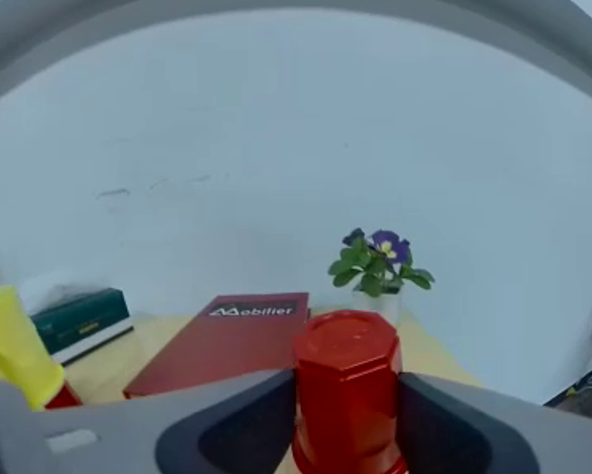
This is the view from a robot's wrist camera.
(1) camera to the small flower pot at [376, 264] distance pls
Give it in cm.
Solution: Its depth is about 27.4 cm.
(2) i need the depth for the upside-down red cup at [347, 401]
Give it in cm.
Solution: Approximately 8.3 cm.
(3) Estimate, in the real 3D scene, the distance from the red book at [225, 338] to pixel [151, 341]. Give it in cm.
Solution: I'd say 17.0 cm.
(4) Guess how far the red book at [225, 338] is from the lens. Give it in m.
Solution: 0.284 m.
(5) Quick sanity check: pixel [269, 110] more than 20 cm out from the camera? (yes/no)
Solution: Yes.
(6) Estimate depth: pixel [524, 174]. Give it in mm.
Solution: Roughly 427 mm.
